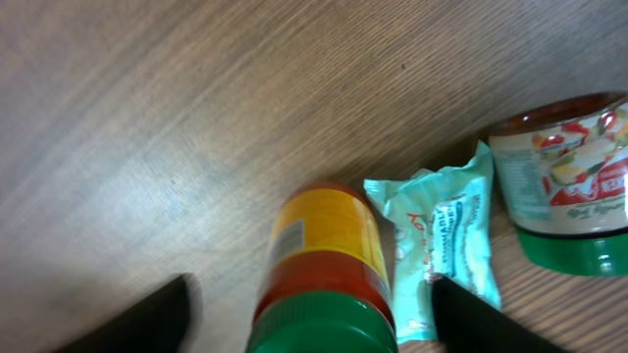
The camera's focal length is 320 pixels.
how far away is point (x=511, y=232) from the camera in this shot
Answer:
22.1 centimetres
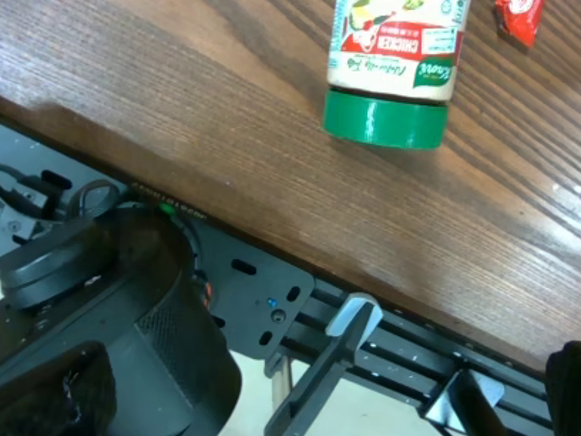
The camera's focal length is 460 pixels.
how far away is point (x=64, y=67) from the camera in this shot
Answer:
26.4 centimetres
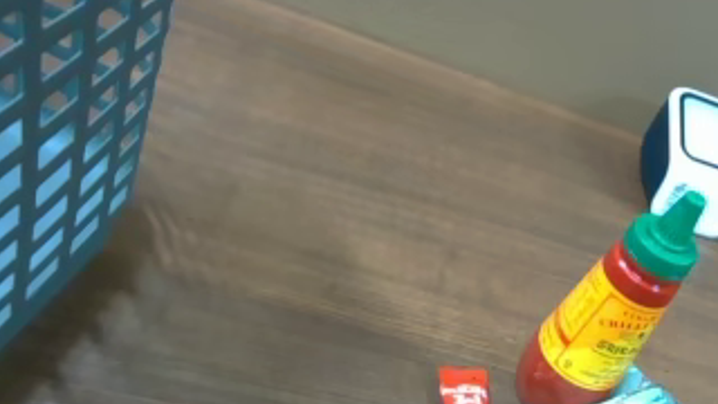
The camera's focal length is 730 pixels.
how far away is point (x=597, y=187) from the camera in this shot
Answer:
68.1 centimetres
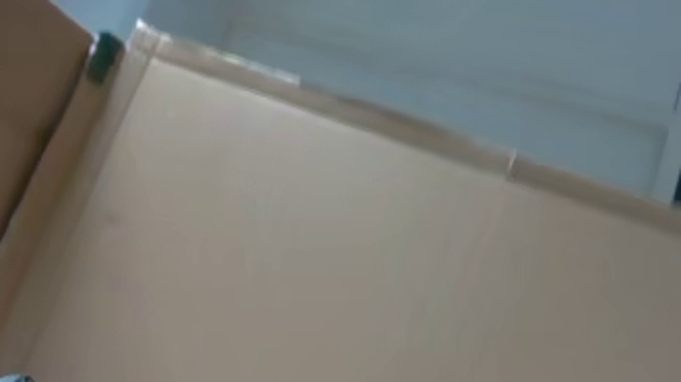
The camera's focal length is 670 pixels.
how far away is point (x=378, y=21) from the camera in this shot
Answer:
279.9 centimetres
